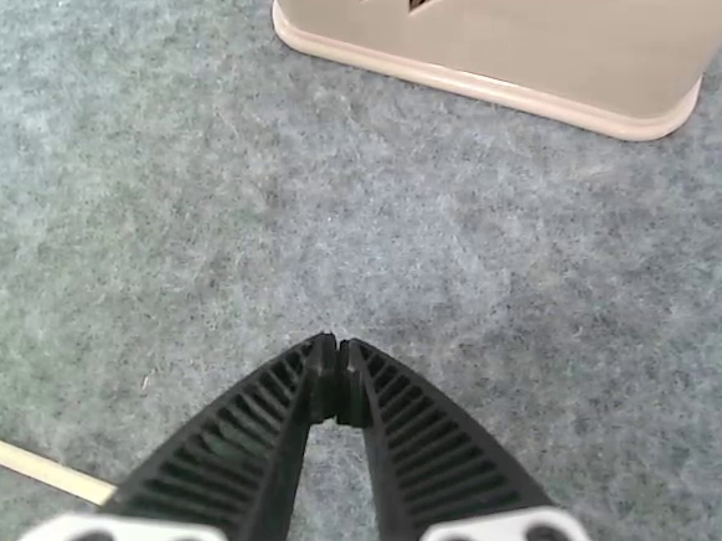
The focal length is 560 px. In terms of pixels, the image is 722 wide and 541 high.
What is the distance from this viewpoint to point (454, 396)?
0.155m

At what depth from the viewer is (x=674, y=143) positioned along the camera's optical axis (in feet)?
0.558

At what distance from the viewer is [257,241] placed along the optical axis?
0.177 metres

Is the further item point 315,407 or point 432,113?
point 432,113

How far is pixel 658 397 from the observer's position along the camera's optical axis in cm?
14.8

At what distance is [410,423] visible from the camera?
99 millimetres

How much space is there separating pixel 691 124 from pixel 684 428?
93 mm

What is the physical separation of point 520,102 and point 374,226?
0.062m

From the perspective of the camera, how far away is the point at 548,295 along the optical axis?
0.526 feet

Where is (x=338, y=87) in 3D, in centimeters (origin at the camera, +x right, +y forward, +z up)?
(-0.8, 19.2, 6.3)

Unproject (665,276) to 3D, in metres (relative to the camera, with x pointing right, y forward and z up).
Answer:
(0.087, 0.158, -0.002)

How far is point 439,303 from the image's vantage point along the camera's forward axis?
6.45 inches

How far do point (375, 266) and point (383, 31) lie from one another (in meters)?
0.075

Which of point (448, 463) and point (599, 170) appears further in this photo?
point (599, 170)

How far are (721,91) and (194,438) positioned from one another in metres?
0.184

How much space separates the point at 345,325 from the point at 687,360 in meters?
0.095

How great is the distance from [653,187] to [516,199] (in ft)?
0.133

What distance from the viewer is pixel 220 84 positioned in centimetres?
19.9

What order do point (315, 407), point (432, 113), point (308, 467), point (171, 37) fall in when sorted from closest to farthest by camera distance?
point (315, 407) → point (308, 467) → point (432, 113) → point (171, 37)

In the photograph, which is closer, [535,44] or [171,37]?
[535,44]

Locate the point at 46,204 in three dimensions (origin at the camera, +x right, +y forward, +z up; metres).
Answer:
(-0.105, 0.191, 0.022)

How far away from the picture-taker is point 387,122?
186 millimetres

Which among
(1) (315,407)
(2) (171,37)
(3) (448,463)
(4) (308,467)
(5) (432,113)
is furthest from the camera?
(2) (171,37)
